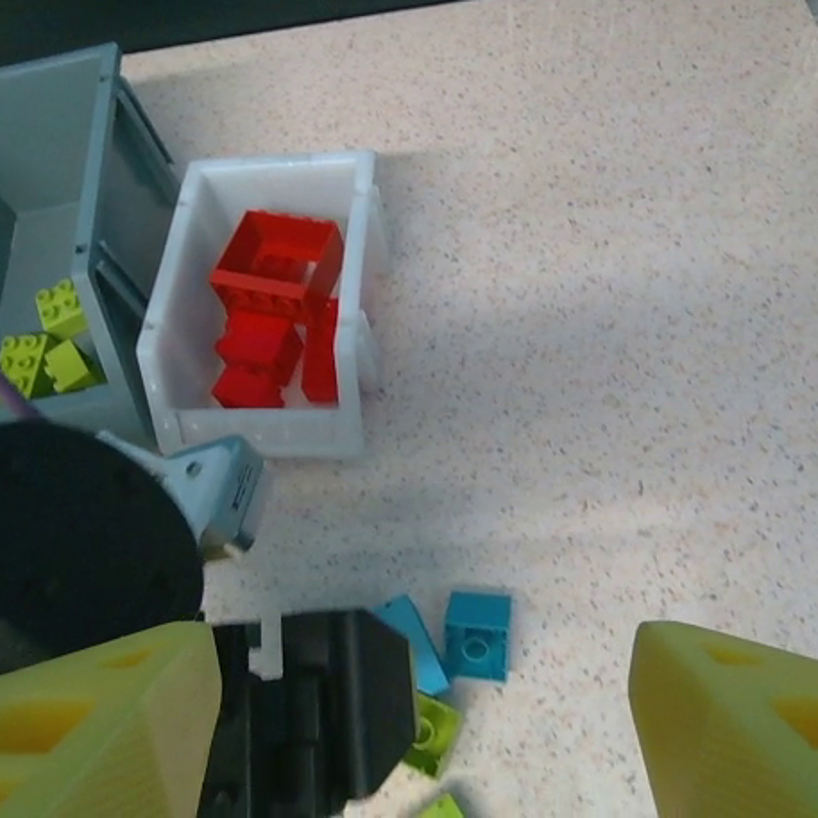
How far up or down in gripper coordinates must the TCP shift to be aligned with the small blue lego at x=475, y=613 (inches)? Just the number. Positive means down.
7.0
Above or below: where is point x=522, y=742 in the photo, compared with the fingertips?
below
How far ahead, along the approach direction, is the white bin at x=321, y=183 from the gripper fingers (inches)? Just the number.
14.9
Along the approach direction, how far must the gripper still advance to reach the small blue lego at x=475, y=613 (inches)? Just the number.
7.7
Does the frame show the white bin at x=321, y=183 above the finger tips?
yes
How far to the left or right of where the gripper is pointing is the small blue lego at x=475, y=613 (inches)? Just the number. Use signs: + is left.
-1.1
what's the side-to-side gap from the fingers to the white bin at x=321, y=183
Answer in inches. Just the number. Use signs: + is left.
2.4
